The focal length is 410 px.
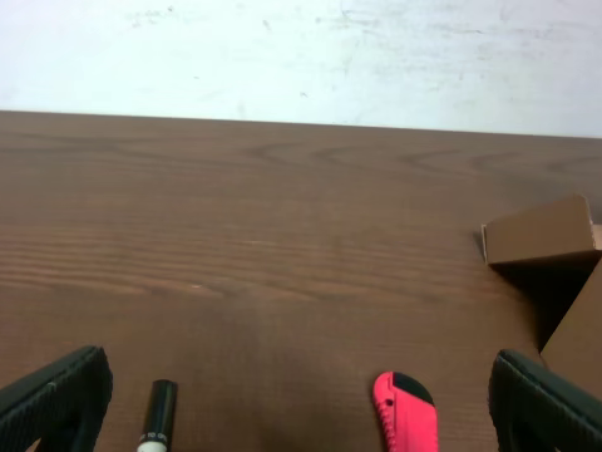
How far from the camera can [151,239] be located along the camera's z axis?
37.0 centimetres

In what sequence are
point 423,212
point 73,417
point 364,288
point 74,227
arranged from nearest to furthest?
point 73,417
point 364,288
point 74,227
point 423,212

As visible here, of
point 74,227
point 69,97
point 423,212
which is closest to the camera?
point 74,227

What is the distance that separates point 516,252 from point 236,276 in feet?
0.74

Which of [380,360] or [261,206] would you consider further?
[261,206]

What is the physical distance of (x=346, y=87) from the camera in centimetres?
55.1

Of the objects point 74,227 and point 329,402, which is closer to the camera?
point 329,402

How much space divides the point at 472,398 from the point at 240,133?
1.388ft

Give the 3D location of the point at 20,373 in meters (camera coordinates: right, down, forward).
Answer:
(-0.180, 0.095, 0.256)

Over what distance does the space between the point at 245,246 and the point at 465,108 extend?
0.39 metres

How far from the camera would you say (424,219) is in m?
0.42

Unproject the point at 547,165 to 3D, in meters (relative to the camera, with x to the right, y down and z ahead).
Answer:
(0.326, -0.080, 0.539)

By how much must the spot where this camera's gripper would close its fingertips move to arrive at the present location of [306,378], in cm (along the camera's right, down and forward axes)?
(0.6, 6.7, 17.4)

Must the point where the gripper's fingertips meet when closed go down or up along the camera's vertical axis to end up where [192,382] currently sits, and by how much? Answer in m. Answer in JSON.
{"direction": "down", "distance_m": 0.067}

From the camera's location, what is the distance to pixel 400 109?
571mm

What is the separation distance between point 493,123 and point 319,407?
1.637ft

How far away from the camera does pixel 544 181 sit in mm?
503

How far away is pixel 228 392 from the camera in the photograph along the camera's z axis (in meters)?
0.26

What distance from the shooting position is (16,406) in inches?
2.67

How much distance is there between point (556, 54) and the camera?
527 mm

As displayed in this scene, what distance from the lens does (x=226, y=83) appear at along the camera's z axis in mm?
548

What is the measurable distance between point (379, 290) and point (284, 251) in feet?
0.30

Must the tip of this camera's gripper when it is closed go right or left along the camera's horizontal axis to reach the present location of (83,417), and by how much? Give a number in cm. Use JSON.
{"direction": "left", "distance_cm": 4.7}

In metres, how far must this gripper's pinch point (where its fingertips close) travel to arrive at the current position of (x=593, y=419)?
0.06

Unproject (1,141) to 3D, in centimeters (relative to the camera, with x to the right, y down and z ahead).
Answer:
(-37.5, -10.6, 50.1)

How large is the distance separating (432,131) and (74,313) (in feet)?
1.69

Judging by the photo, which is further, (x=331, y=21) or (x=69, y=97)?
(x=69, y=97)
